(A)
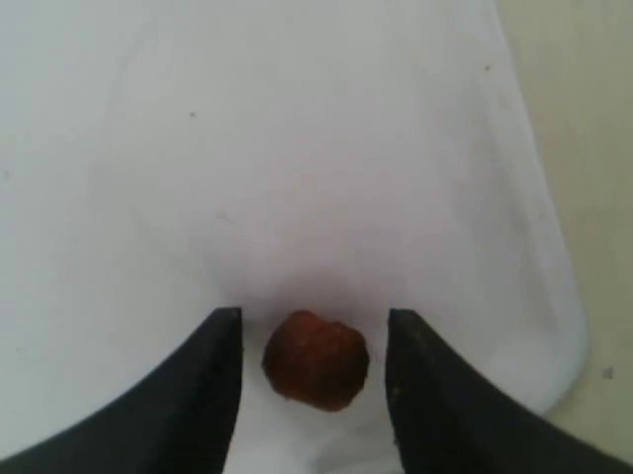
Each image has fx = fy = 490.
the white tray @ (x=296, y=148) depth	4.2 in
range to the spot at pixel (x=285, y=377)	4.7 in
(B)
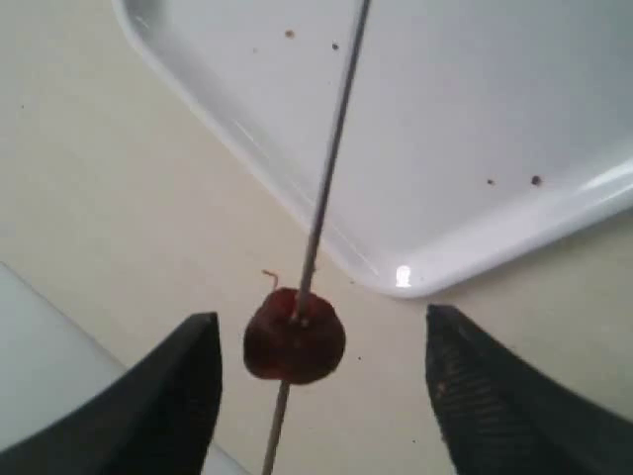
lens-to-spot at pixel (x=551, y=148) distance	7.1 in
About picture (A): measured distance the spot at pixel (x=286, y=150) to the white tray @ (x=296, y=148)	0.1 in
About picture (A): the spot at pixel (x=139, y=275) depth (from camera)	4.8 in
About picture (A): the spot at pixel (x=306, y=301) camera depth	5.0 in
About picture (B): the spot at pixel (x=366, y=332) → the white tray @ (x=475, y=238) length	3.5 in
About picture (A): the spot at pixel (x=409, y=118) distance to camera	4.1 in
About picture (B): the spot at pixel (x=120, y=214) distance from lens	11.9 in
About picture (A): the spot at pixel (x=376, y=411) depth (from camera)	5.7 in
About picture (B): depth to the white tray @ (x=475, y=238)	8.2 in
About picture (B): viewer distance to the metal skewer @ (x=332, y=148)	8.5 in
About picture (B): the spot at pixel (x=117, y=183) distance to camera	11.3 in
